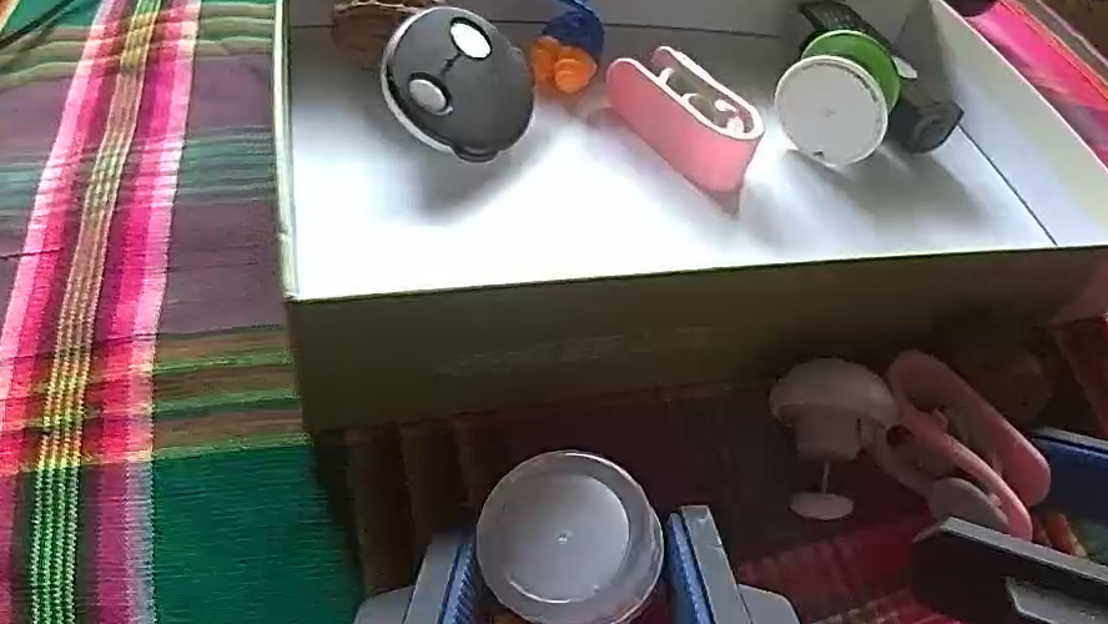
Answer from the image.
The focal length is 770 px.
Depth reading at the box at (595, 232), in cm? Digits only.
18
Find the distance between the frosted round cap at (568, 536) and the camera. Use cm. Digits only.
11
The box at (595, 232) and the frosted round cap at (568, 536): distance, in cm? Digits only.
9
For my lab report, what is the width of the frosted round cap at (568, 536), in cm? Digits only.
3
